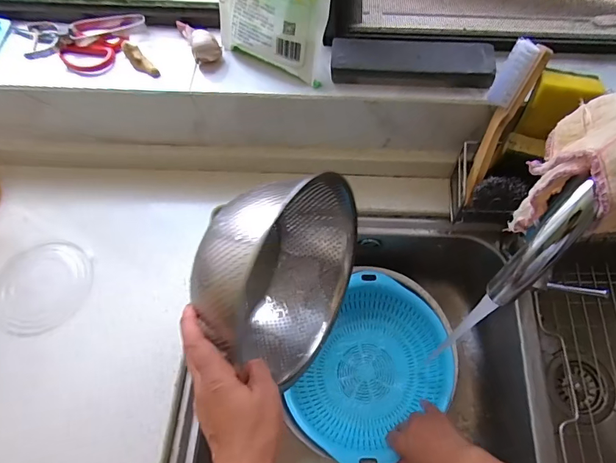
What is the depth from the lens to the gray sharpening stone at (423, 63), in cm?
48.0
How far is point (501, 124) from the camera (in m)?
0.462
